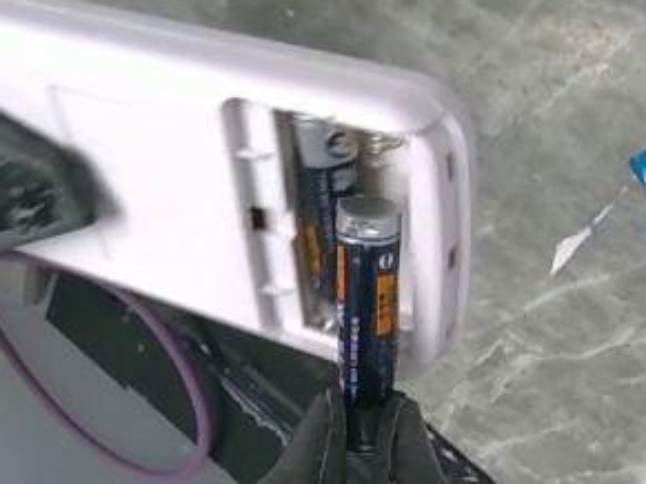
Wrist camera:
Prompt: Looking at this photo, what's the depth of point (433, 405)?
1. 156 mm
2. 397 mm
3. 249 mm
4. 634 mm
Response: 2

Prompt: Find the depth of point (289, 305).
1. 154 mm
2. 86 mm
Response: 1

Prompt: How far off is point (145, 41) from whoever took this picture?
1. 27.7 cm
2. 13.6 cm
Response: 2

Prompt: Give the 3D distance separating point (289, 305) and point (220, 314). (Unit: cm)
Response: 1.4 cm.

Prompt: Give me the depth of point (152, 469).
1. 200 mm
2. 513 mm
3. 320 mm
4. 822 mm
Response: 2

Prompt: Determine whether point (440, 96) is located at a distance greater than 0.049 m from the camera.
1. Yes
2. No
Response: 1

